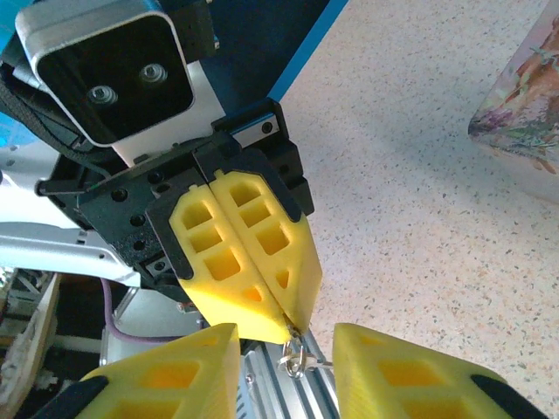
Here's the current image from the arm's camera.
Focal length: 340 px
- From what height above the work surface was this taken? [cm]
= 27.7
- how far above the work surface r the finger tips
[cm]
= 21.0
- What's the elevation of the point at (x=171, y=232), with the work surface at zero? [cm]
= 23.2
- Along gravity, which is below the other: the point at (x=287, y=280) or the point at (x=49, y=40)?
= point at (x=287, y=280)
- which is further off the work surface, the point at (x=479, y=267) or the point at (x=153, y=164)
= point at (x=153, y=164)
